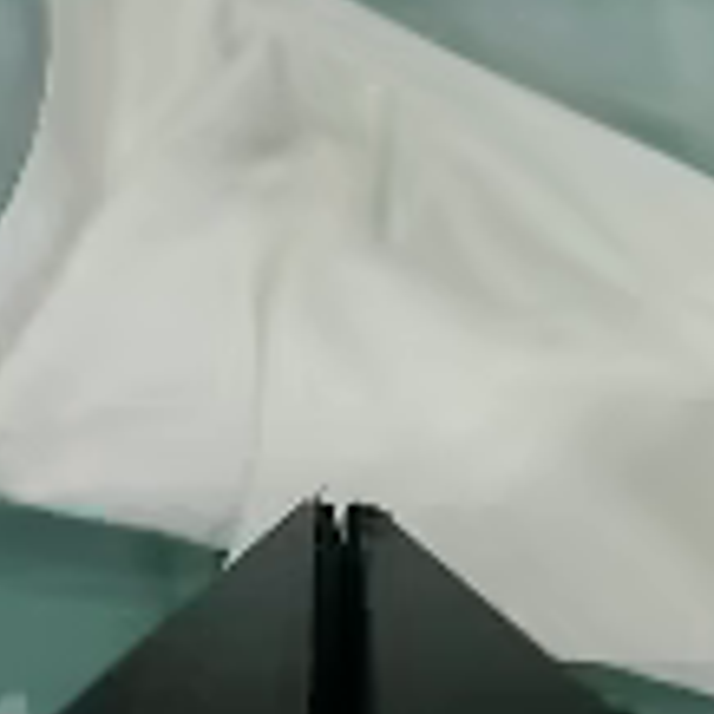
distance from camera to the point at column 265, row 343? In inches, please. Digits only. 18.0
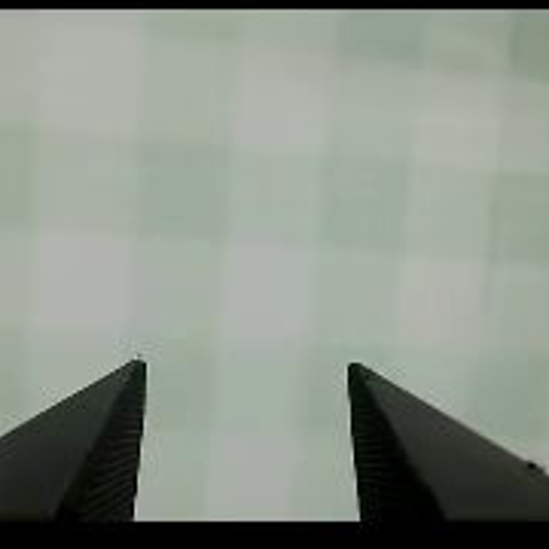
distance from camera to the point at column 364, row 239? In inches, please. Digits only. 12.2
